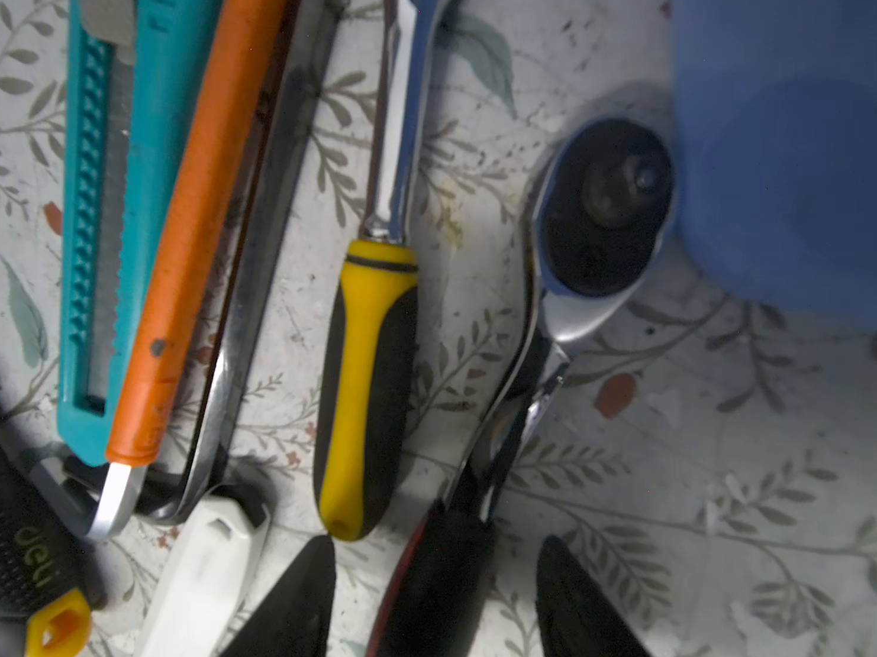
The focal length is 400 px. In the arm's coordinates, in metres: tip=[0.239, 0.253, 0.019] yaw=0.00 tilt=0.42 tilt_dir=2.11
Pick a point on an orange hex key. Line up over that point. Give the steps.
Orange hex key: at (250, 22)
Where the gripper would land: (431, 559)
Offset right in the picture: about -0.039 m
Offset up in the picture: about 0.112 m
Picture right, in the arm's axes = (cos(yaw), sin(yaw)) = (cos(0.00), sin(0.00)) = (1.000, 0.000)
Picture up, in the arm's axes = (-sin(yaw), cos(yaw)) = (0.000, 1.000)
Move = offset right * picture right + offset up * picture up = -0.039 * (1.000, 0.000) + 0.112 * (0.000, 1.000) = (-0.039, 0.112) m
Goal = tip + move = (0.239, 0.253) + (-0.039, 0.112) = (0.200, 0.365) m
Distance to move = sqrt((-0.039)^2 + 0.112^2) = 0.119 m
Lined up before moving (within 0.02 m)? 0.119 >= 0.02, so no
